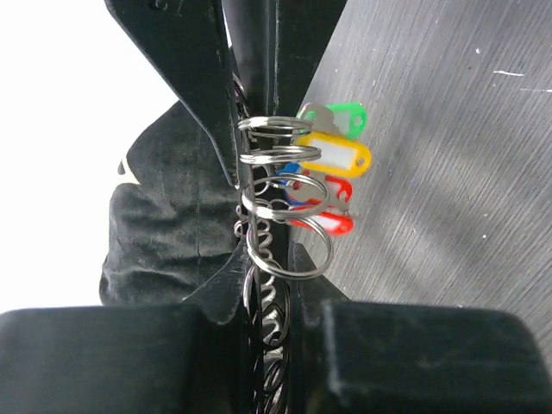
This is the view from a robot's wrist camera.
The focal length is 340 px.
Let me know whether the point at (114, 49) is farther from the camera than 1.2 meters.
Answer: no
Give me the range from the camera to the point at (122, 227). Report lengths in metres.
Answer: 0.365 meters
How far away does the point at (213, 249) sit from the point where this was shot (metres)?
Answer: 0.364 meters
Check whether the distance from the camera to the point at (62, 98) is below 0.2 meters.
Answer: no
